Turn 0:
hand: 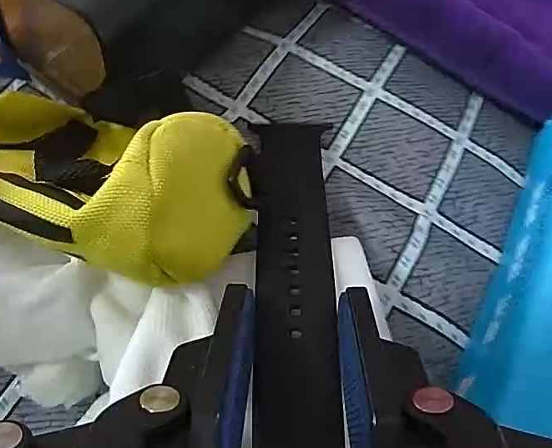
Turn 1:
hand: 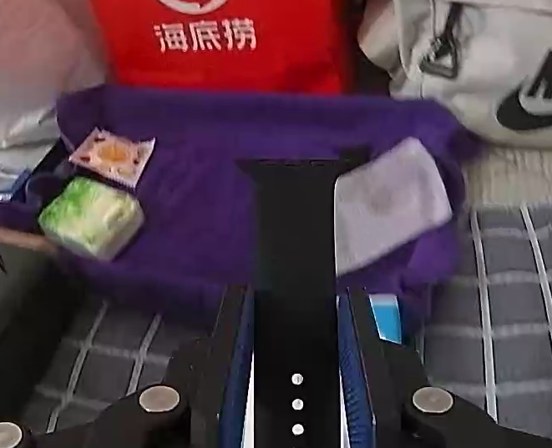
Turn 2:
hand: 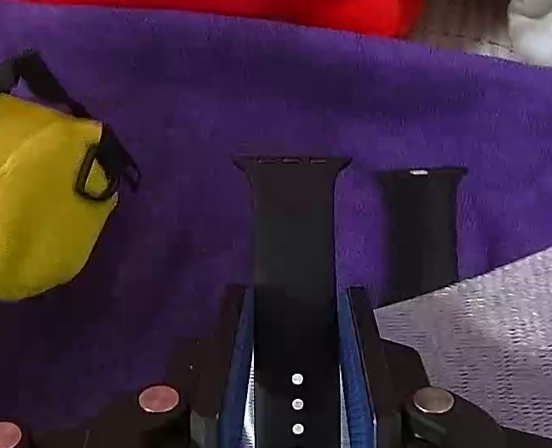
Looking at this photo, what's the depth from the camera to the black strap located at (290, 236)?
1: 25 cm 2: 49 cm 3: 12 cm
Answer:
3
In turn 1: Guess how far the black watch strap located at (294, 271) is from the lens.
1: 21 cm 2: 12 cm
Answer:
2
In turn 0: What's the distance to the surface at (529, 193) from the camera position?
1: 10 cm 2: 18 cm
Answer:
2
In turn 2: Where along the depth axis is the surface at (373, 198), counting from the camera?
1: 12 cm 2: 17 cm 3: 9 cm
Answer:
2
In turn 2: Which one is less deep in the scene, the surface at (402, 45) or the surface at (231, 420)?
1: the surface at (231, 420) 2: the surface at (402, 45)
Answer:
1
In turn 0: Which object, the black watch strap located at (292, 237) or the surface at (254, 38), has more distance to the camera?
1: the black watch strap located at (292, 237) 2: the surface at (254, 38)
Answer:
2
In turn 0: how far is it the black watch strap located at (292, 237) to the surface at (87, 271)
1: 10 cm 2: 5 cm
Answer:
2
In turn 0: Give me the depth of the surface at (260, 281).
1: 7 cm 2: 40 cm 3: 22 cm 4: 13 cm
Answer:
4
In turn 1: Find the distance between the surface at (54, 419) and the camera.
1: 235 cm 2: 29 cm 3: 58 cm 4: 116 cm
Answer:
2
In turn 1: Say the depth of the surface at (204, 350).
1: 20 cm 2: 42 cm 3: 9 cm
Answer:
3
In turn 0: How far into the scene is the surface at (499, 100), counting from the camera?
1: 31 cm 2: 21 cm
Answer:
2
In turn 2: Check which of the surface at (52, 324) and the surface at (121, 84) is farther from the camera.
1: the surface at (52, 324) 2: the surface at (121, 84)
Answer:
2
